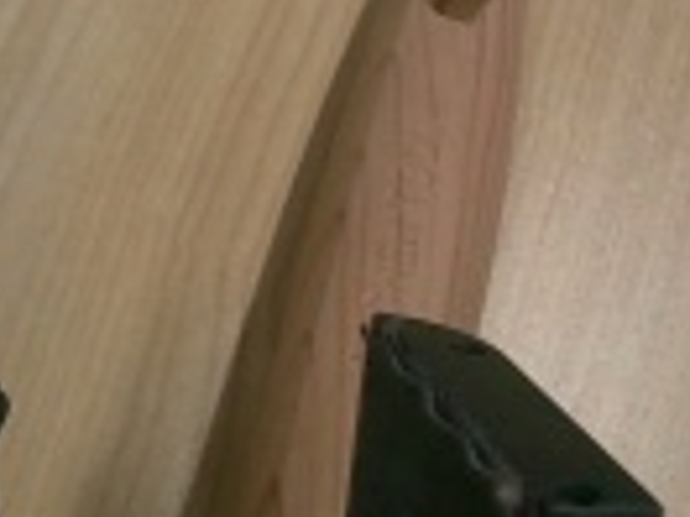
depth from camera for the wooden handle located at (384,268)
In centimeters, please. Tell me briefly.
The camera sees the wooden handle located at (384,268) at a depth of 14.4 centimeters.

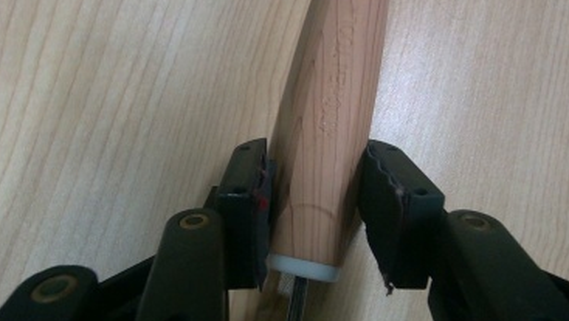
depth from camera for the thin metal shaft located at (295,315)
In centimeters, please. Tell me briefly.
The camera sees the thin metal shaft located at (295,315) at a depth of 8.6 centimeters.

